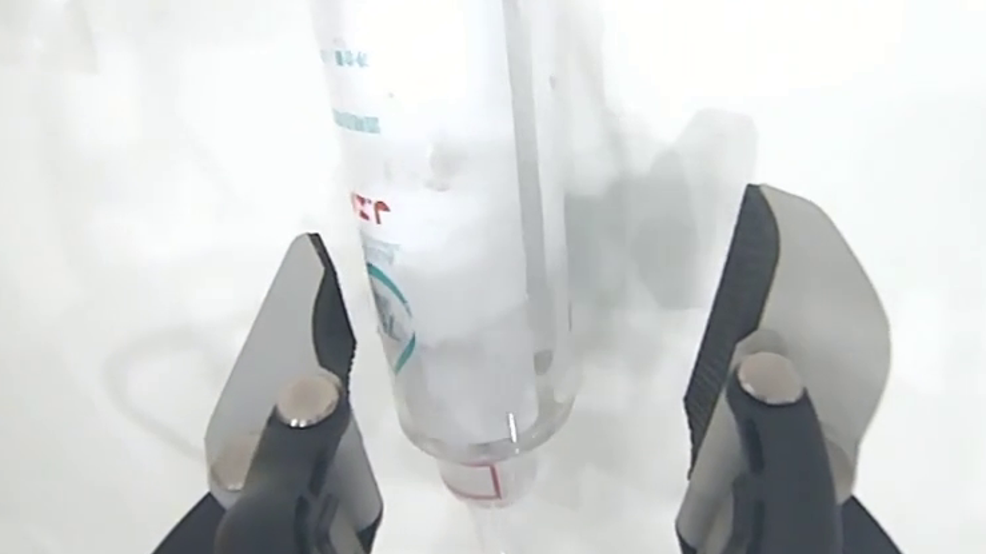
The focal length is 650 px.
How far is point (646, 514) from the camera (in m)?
0.181
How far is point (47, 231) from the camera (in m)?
0.161
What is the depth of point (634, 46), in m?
0.127
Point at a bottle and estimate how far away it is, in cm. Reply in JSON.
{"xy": [435, 34], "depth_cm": 9.0}
